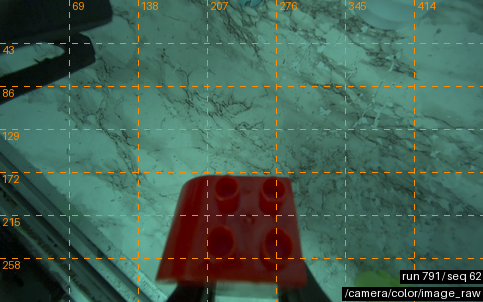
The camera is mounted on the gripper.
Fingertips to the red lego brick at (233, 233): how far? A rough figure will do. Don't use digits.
two inches

